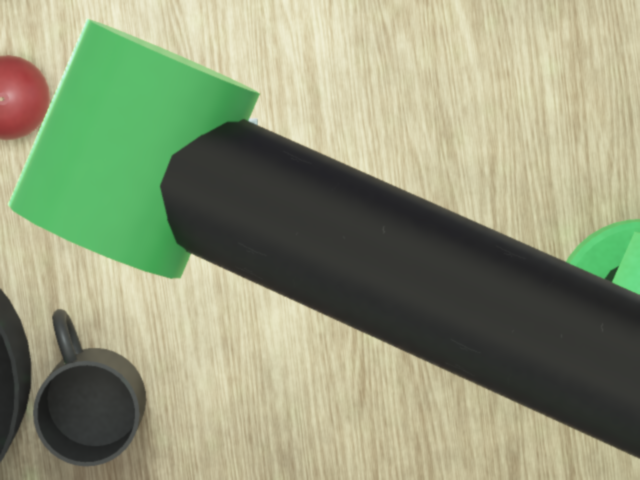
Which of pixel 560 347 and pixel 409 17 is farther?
pixel 409 17

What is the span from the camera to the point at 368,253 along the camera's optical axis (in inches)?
52.79

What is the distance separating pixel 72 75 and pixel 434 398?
0.715m

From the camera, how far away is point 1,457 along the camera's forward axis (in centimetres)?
192.2

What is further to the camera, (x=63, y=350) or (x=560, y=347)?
(x=63, y=350)

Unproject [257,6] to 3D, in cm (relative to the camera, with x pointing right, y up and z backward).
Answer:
(-4.5, 17.0, -201.2)

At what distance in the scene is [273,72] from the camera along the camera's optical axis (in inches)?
79.35

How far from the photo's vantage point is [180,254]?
1389 millimetres

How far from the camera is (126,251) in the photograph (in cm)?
136.6

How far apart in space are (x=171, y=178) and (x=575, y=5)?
712mm

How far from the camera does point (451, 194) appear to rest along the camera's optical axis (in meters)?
2.023

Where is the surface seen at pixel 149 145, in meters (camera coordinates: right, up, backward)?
(-0.084, 0.046, -1.359)

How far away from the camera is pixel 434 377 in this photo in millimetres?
2033

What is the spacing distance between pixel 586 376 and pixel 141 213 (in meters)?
0.234

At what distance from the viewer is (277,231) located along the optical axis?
4.433ft

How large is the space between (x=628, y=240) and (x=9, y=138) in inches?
17.75

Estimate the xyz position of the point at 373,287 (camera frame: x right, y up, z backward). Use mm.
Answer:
(26, -23, -1341)

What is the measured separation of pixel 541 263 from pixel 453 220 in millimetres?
49

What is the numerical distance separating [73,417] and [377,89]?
328 mm

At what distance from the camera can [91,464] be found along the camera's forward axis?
1.958 metres

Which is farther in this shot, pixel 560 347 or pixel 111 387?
pixel 111 387
